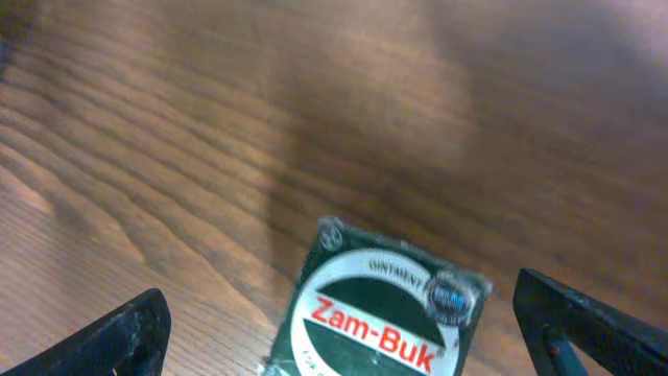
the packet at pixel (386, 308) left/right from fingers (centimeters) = right by 2
